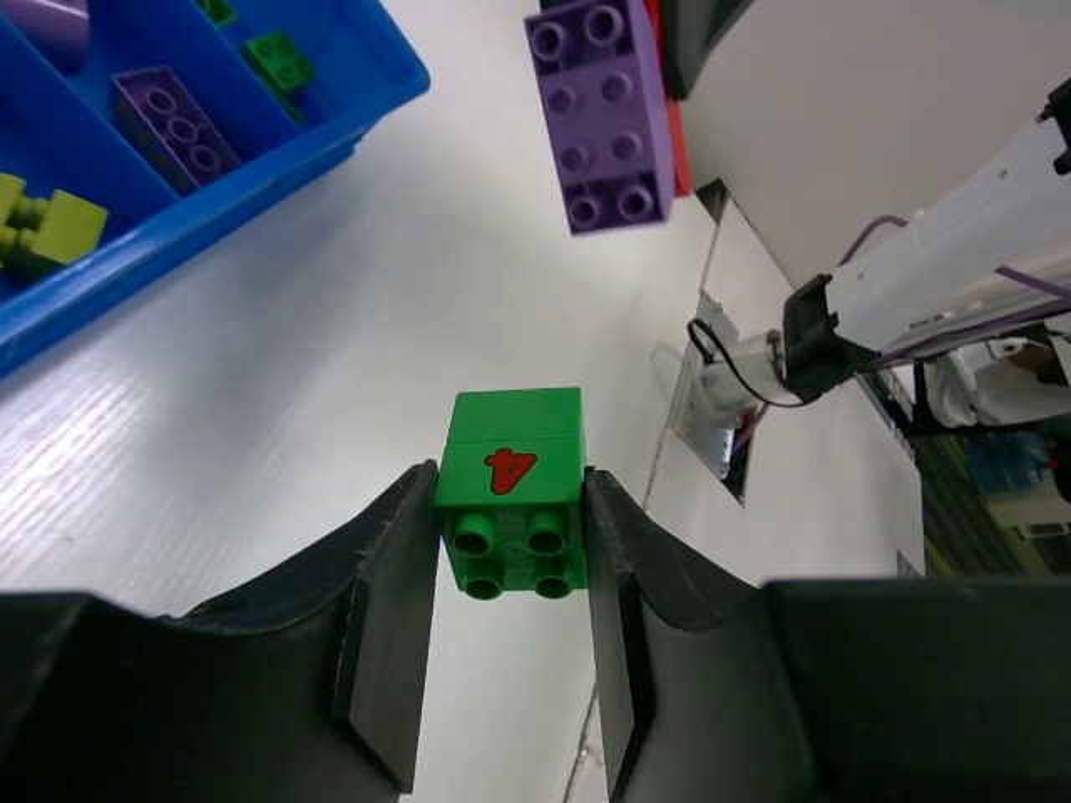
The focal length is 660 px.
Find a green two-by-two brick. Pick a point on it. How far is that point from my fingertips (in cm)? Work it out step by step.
Where the fingertips would meet: at (511, 484), depth: about 14.9 cm
Green two-by-two brick: at (511, 477), depth: about 14.0 cm
Ahead = object depth - fingertip depth = 14.0 - 14.9 = -0.9 cm
Right of the fingertips: about 0.0 cm
Down from the fingertips: about -0.2 cm
Straight-line distance = sqrt(ahead^2 + right^2 + down^2) = sqrt((-0.9)^2 + 0.0^2 + (-0.2)^2) = 0.9 cm
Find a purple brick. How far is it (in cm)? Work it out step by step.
Position in the image: (593, 49)
Edges: (548, 126), (664, 101)
Apparent size = sqrt((664 - 548)^2 + (126 - 101)^2) = 119 px
True size: about 3.5 cm
Depth = focal length * true size / apparent size = 660 * 3.5 / 119 = 19.4 cm
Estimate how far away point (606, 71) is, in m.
0.181
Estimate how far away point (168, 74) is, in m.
0.327
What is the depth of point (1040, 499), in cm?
405.5
